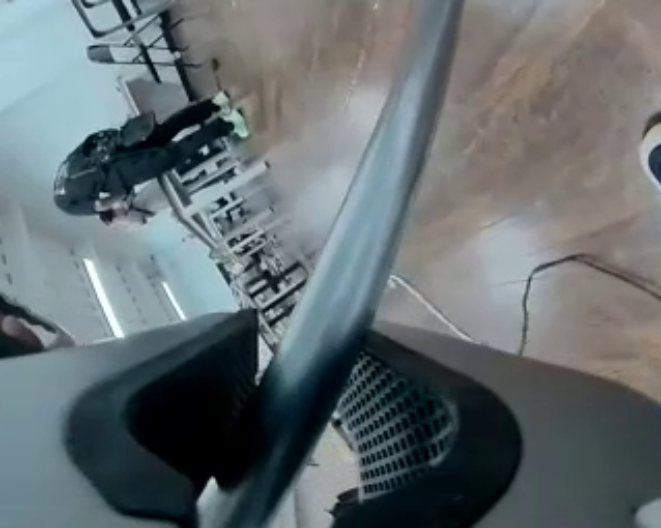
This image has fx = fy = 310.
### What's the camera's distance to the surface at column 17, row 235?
Looks like 2.663 meters.

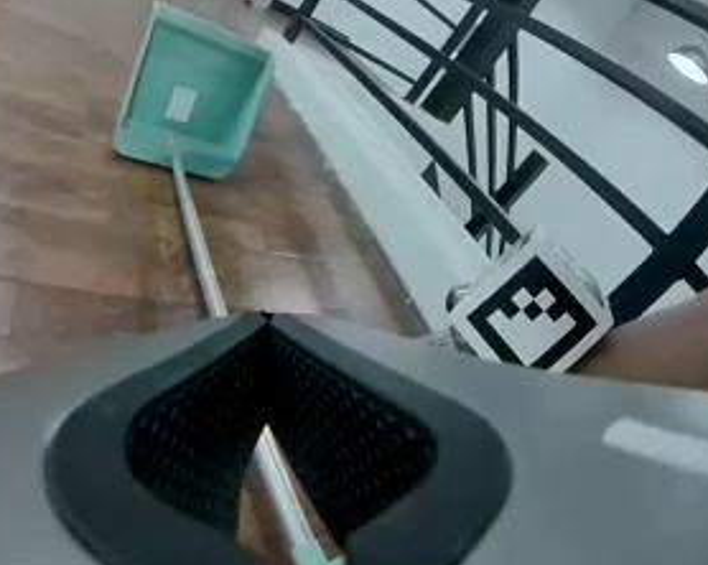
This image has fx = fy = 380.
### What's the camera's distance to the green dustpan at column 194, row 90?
Looks like 0.550 meters.

